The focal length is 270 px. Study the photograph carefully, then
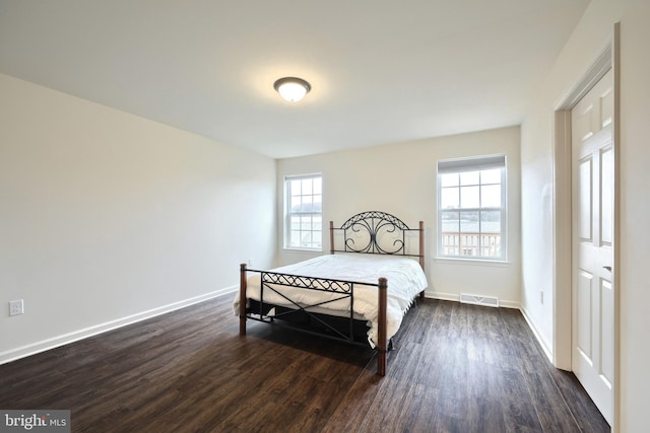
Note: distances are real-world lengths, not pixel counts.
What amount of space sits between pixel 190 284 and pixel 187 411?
2.29 m

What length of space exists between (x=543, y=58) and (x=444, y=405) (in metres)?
2.59

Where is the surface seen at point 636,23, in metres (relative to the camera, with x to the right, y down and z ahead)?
(1.27, -0.79, 1.09)

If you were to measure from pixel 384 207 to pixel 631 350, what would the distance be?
3.29 meters

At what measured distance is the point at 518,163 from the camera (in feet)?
11.4

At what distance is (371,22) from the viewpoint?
165 centimetres

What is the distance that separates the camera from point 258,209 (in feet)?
15.9

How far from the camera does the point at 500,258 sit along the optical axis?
11.9 feet

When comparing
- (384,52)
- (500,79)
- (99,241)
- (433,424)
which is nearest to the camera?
(433,424)

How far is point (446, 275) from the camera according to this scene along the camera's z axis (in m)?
3.85

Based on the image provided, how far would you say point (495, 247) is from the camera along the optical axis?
3.67 m

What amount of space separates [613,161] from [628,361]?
2.89 ft

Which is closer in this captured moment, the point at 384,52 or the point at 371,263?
the point at 384,52

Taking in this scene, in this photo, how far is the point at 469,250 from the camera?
3.82m

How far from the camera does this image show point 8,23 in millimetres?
1655

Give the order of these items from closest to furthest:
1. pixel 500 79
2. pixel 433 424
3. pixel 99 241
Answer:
1. pixel 433 424
2. pixel 500 79
3. pixel 99 241

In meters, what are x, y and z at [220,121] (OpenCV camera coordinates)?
(-1.29, -1.19, 3.29)

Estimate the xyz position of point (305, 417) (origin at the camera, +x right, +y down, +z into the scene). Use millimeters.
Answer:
(-119, 1207, 1592)

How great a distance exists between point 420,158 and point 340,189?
1.41 meters

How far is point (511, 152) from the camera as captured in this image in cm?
351

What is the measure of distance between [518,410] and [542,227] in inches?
61.3

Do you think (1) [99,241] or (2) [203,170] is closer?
(1) [99,241]
